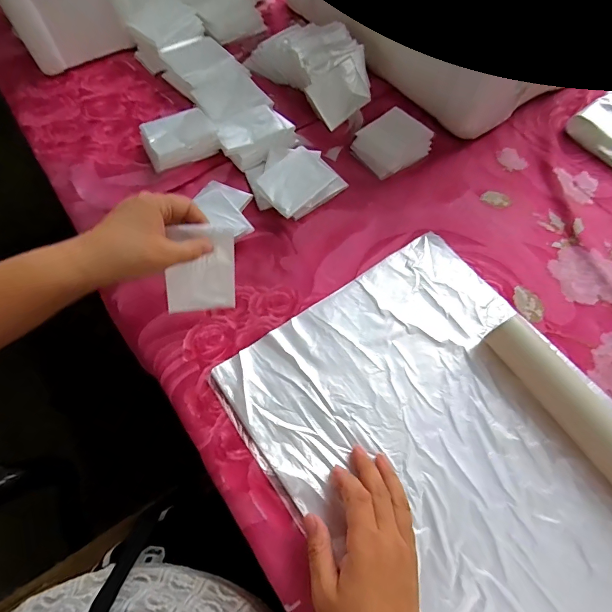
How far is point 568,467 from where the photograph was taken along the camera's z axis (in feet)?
1.093

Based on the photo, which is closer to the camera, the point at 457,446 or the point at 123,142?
the point at 457,446

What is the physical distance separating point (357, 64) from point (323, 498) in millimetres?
523

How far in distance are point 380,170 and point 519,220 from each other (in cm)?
17.6

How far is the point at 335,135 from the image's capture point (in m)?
0.517

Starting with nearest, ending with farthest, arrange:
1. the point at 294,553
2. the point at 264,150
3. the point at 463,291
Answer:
the point at 294,553 < the point at 463,291 < the point at 264,150

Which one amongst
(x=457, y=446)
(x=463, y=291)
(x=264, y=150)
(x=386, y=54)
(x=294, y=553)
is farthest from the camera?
(x=386, y=54)

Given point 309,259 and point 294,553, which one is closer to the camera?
point 294,553

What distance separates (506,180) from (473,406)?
298 millimetres

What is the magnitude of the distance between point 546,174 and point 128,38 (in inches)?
24.66

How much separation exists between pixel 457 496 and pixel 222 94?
0.534 meters

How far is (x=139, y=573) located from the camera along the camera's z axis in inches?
13.54

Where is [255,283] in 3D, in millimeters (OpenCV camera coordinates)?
(-55, -25, 418)

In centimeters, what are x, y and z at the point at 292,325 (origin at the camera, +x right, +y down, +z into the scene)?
(-1.4, 2.0, 39.2)

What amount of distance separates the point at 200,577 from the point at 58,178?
0.481m

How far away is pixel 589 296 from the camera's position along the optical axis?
1.357ft

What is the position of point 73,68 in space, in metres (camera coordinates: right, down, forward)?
(-0.347, -0.355, 0.572)

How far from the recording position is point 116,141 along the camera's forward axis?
0.512 m

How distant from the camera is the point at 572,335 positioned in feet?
1.293

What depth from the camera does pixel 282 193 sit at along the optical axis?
434mm

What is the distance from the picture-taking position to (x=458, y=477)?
0.331m

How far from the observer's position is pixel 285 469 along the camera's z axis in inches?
13.04

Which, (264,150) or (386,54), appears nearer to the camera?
(264,150)
